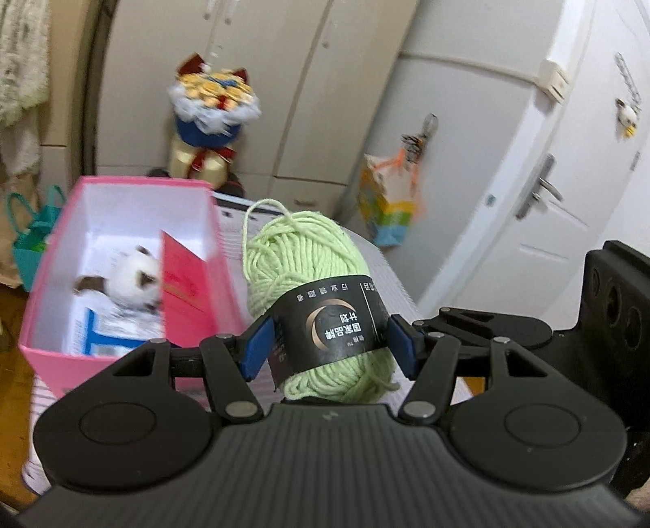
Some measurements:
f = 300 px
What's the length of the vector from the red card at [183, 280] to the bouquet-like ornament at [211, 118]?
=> Around 502 mm.
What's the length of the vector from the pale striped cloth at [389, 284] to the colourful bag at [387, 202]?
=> Around 352 mm.
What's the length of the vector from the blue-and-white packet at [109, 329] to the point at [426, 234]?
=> Around 847 mm.
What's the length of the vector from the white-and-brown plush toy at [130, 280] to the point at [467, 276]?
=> Around 899 mm.
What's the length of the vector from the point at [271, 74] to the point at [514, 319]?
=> Around 1024 mm.
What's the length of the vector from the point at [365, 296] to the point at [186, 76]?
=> Around 791 mm.
